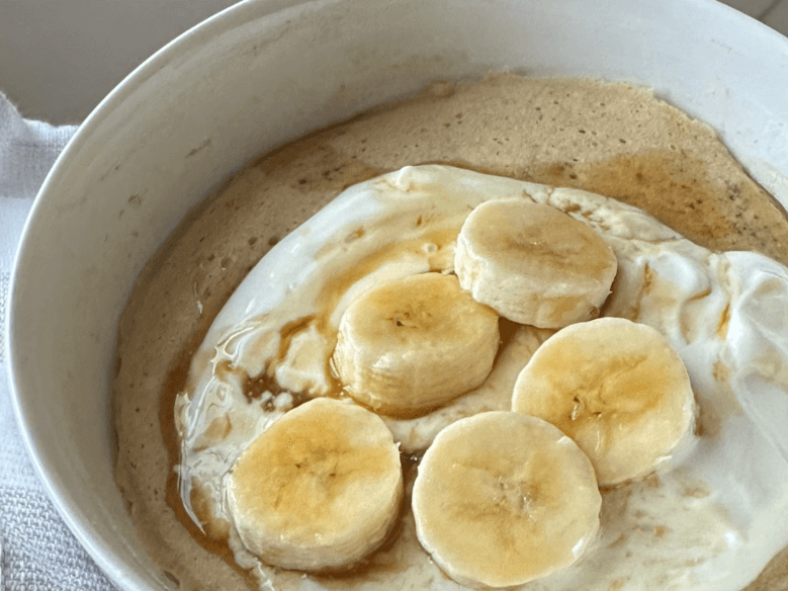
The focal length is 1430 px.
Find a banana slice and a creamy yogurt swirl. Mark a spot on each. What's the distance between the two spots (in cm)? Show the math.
Banana slice: pixel (504, 501), depth ≈ 22.8 cm
Creamy yogurt swirl: pixel (641, 518), depth ≈ 23.8 cm
Difference in the image plane ≈ 2.3 cm
Depth difference = 23.8 - 22.8 = 1.0 cm
Straight-line distance = sqrt(difference in the image plane^2 + depth difference^2) = sqrt(2.3^2 + 1.0^2) = 2.5 cm
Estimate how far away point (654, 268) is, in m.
0.258
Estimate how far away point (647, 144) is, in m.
0.285
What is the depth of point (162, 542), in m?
0.239
